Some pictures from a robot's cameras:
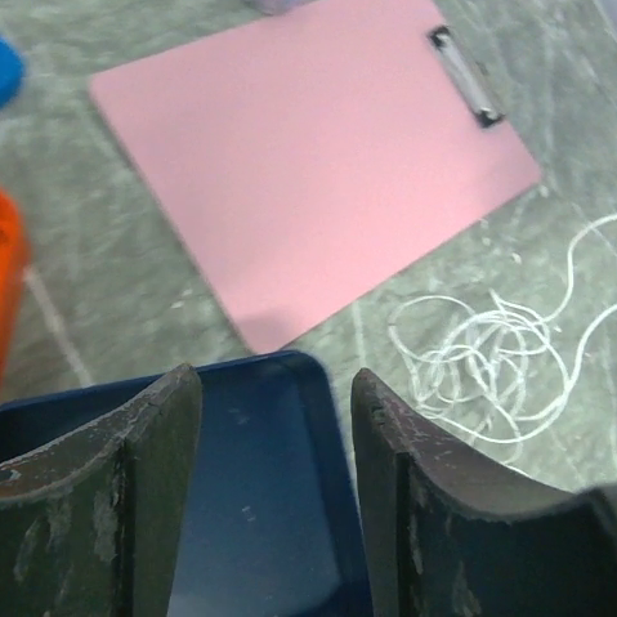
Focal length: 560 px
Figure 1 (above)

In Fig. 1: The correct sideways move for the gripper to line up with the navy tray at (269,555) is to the left.
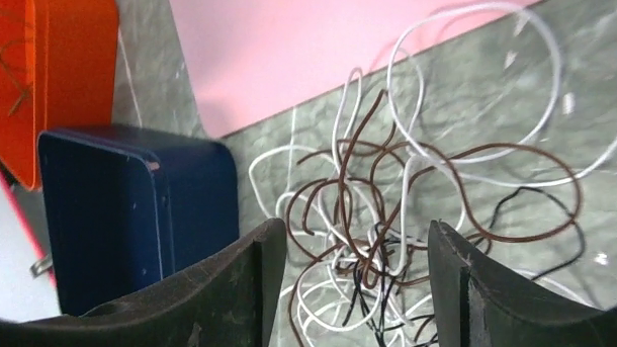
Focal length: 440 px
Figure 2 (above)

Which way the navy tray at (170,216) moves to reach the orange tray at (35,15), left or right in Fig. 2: left.
